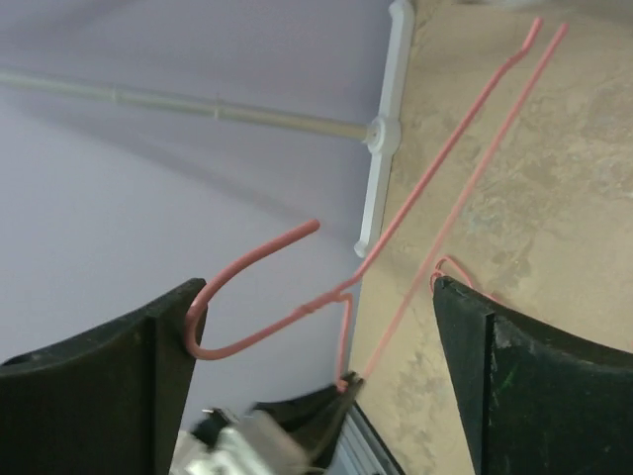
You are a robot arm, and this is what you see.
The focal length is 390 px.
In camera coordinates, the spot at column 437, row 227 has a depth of 48.2 cm.
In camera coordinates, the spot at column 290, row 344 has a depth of 70.2 cm.
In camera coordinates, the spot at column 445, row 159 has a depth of 47.1 cm.
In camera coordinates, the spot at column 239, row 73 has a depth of 55.3 cm.
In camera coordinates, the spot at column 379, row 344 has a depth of 58.2 cm.
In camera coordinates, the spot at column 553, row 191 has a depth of 33.6 cm.
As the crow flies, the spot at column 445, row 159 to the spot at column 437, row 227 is 8.2 cm.
